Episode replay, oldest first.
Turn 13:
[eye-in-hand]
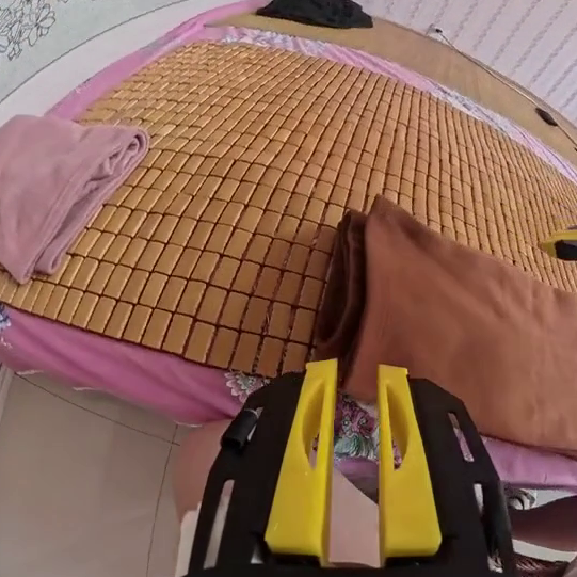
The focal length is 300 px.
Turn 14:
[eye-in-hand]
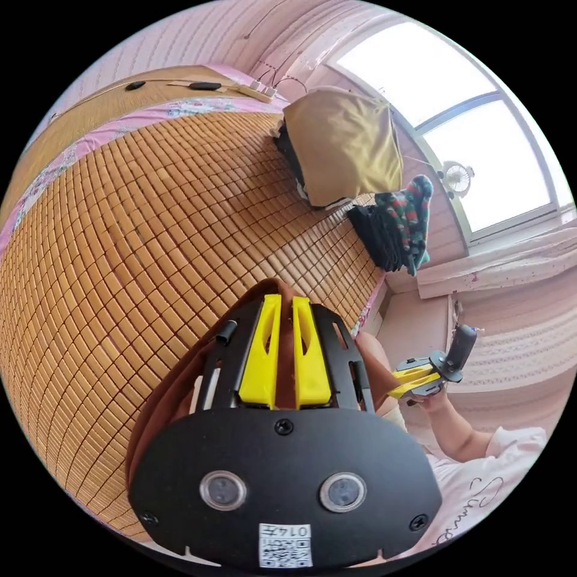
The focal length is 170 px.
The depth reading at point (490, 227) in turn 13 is fifty centimetres.
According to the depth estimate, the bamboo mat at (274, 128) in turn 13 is fifty-five centimetres from the camera.
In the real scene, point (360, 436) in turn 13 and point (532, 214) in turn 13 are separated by sixty-seven centimetres, point to point.
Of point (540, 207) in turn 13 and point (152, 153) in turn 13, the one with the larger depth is point (540, 207) in turn 13.
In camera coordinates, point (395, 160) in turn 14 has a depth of thirty-six centimetres.
